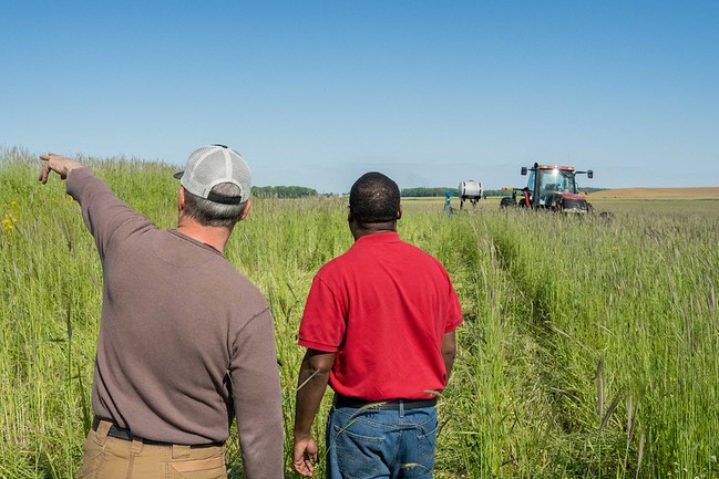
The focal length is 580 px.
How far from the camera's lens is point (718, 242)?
684cm

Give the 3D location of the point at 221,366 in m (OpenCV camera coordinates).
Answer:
(-0.41, 0.37, 1.69)

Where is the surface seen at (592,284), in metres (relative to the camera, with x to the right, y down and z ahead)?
(2.23, 0.44, 5.68)

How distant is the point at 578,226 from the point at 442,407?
6.48 metres

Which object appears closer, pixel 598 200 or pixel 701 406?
pixel 701 406

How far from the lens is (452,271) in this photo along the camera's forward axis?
10.7 m

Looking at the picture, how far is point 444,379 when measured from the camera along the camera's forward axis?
2388 millimetres

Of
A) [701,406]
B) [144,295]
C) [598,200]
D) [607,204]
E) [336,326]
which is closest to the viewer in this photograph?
[144,295]

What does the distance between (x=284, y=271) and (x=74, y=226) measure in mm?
2723

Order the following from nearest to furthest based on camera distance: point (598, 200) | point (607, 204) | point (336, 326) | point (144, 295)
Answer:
point (144, 295) → point (336, 326) → point (607, 204) → point (598, 200)

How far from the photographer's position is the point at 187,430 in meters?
1.70

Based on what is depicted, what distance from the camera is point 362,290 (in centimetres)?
215

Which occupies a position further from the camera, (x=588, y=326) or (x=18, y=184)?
(x=18, y=184)

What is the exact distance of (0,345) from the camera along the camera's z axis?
3.49 m

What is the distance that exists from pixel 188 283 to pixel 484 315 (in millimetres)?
3352

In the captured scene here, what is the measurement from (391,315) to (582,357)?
3.03 m

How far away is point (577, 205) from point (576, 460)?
53.7 feet

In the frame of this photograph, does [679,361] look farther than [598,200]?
No

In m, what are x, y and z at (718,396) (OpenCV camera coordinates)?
(1.59, 0.70, 2.64)

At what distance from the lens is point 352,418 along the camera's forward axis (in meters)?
2.02

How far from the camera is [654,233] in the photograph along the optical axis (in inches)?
269

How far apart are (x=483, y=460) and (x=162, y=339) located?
1.52 m

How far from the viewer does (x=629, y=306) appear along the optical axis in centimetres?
451
